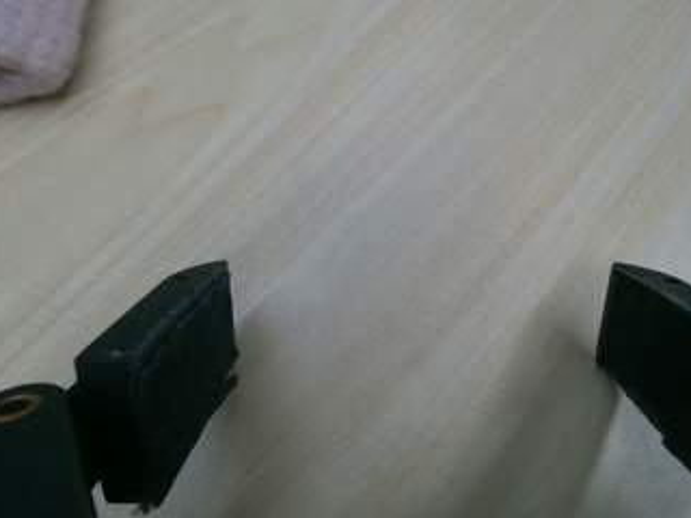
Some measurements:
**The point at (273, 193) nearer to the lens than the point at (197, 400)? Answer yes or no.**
no

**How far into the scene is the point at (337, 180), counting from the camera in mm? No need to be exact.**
121mm

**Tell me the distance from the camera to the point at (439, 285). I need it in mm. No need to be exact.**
108mm

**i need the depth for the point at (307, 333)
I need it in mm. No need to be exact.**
106mm

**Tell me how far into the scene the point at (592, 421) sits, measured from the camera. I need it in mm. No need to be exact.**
94mm

